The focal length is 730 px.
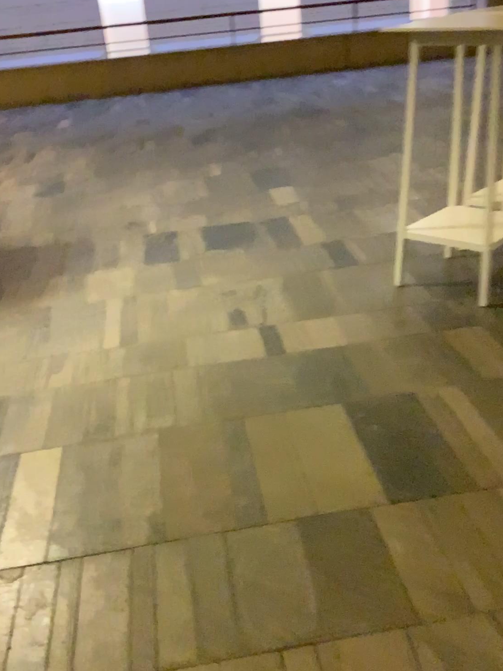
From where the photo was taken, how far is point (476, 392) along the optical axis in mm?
2672

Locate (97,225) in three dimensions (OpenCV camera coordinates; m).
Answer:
(-1.03, -0.74, 4.92)

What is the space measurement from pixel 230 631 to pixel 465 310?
2.03 meters

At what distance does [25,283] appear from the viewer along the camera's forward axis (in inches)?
163

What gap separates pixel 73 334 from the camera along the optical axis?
137 inches

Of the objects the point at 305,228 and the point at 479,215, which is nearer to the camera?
the point at 479,215

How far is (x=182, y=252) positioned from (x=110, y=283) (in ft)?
1.75

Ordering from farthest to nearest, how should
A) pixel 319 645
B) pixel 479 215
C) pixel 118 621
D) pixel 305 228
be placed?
pixel 305 228, pixel 479 215, pixel 118 621, pixel 319 645

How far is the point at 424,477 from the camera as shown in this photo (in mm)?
2261

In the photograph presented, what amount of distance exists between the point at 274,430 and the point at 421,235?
141 cm

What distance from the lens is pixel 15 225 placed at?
503 centimetres

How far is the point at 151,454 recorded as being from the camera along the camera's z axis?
8.27ft

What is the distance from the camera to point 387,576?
6.24 feet

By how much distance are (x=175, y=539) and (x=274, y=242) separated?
255cm

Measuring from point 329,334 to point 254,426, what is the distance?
78 centimetres

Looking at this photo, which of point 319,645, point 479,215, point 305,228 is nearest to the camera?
point 319,645

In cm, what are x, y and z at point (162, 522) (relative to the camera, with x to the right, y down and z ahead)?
(-27, 57, 219)

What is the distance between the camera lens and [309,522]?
2.13 metres

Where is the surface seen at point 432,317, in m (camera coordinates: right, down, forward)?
(0.82, -0.08, 3.28)

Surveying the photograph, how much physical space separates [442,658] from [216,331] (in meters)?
1.96

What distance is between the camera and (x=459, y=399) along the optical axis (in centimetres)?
264

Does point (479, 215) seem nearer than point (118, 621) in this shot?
No
